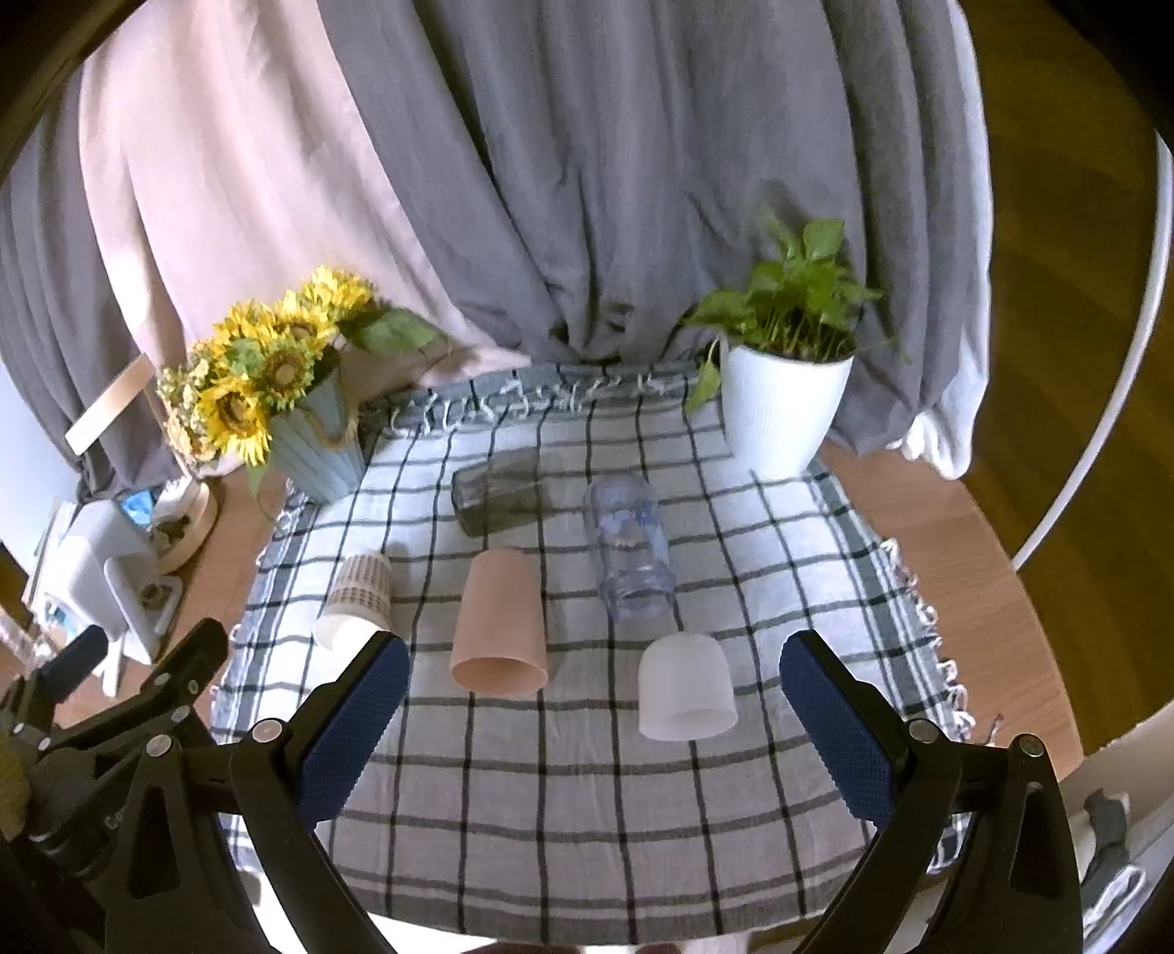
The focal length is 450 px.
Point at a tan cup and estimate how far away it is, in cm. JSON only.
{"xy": [499, 643], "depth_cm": 29.7}
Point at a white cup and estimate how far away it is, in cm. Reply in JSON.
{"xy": [687, 690], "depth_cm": 27.1}
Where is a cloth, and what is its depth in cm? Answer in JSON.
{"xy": [527, 820], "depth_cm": 26.4}
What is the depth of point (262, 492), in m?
0.56
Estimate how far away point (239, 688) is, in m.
0.34
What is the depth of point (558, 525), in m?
0.46
